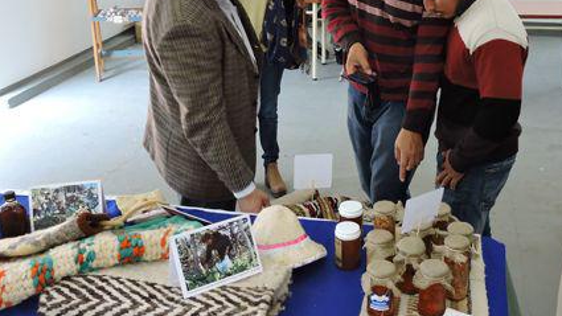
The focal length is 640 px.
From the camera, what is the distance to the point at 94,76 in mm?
5887

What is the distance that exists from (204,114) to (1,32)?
387 cm

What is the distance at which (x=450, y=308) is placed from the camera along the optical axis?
1.39m

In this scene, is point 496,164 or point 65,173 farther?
point 65,173

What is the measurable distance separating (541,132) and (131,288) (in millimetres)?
3479

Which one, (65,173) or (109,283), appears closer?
(109,283)

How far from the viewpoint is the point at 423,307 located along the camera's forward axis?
136cm

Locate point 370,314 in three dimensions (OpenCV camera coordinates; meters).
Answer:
(0.19, 0.33, 1.37)

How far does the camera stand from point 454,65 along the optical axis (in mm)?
1763

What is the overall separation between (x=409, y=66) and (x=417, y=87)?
8.2 inches

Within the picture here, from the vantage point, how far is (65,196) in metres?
1.82

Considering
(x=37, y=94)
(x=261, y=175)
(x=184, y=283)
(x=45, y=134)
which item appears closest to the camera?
(x=184, y=283)

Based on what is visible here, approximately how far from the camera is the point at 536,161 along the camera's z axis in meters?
3.75

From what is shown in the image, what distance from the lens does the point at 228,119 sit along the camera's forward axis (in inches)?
73.8

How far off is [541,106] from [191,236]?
3953 mm

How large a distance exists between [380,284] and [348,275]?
173 millimetres

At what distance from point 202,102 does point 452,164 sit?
728mm

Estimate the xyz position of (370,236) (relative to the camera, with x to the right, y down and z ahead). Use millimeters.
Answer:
(216, 187, 1532)

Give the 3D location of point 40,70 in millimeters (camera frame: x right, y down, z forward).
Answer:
(-1998, -733, 5585)

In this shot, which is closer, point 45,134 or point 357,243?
point 357,243

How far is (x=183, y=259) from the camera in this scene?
1466mm

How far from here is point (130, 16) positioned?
560cm

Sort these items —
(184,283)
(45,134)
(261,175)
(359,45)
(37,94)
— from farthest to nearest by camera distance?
(37,94), (45,134), (261,175), (359,45), (184,283)
